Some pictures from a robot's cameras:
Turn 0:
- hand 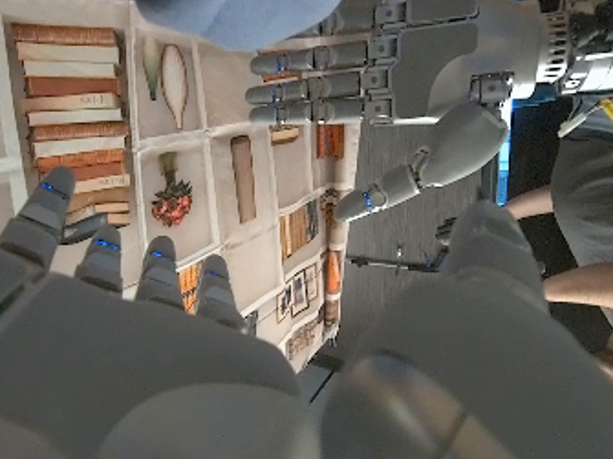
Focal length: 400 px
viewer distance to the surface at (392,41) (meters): 0.31
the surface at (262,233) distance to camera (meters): 0.89
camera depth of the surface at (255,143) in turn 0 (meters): 0.84
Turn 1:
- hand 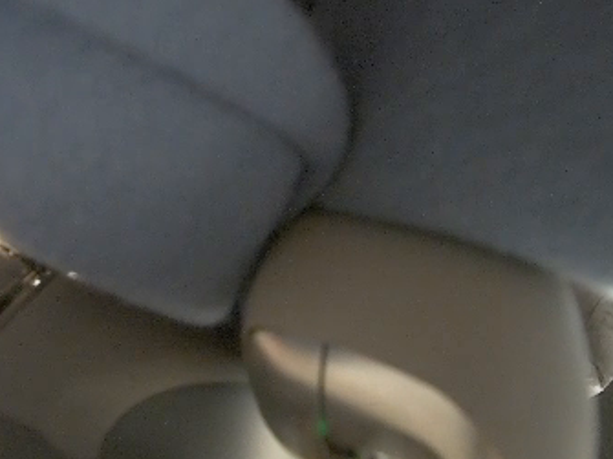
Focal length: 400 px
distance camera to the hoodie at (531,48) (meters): 0.05
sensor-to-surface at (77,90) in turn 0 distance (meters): 0.47
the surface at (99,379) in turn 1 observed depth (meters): 0.05
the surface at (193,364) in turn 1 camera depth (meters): 0.06
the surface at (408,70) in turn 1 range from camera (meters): 0.05
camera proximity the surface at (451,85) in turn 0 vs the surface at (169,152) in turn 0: surface at (451,85) in turn 0
